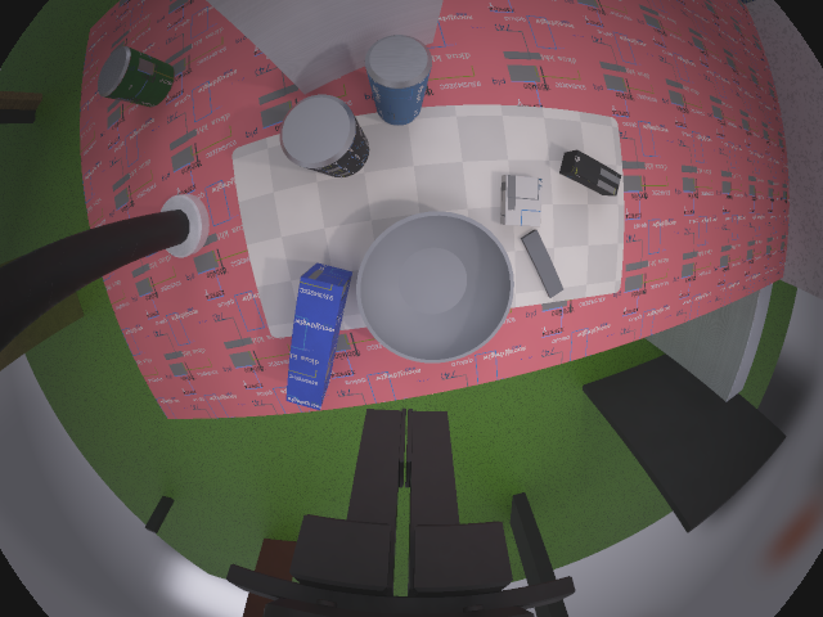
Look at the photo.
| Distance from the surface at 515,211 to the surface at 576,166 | 102 mm |
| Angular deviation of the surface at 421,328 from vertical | 55 degrees |
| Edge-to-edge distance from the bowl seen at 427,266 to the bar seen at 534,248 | 52 mm |
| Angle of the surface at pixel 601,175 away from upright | 90 degrees |
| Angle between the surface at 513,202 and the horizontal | 0 degrees |
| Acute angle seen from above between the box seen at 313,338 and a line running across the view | 74 degrees |
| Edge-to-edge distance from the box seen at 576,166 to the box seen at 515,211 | 36 mm |
